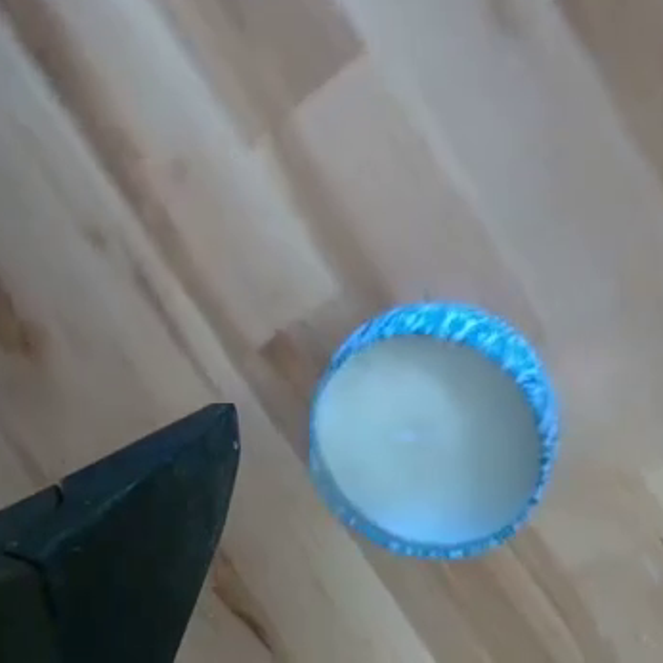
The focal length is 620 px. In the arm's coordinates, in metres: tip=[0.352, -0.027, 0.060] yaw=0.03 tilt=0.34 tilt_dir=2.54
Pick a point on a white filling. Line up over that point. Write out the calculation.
White filling: pixel (432, 430)
Spot straight below the gripper: (501, 374)
Gap right in the picture ≈ -0.018 m
Gap up in the picture ≈ -0.017 m
Picture right, in the arm's axes = (cos(yaw), sin(yaw)) = (cos(0.03), sin(0.03)) = (1.000, 0.030)
Picture up, in the arm's axes = (-sin(yaw), cos(yaw)) = (-0.030, 1.000)
Move = gap right × picture right + gap up × picture up = -0.018 × (1.000, 0.030) + (-0.017) × (-0.030, 1.000) = (-0.017, -0.018) m
Goal = tip + move = (0.352, -0.027) + (-0.017, -0.018) = (0.335, -0.045) m
Length of the move = √((-0.017)² + (-0.018)²) = 0.025 m
Lined up before moving (within 0.02 m)? 0.025 ≥ 0.02, so no
